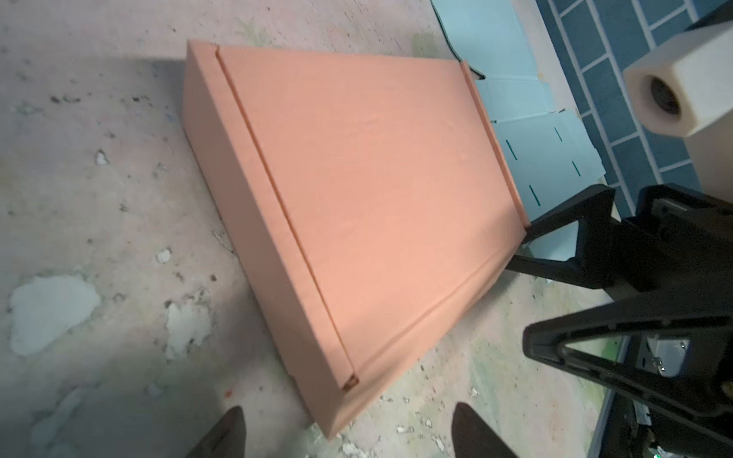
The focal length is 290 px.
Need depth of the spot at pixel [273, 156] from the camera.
~9.2 centimetres

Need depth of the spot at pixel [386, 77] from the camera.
~14.2 centimetres

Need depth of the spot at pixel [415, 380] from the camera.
~15.2 centimetres

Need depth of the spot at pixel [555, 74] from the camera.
~47.2 centimetres

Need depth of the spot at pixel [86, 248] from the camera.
~8.6 centimetres

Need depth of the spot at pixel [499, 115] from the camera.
~29.8 centimetres

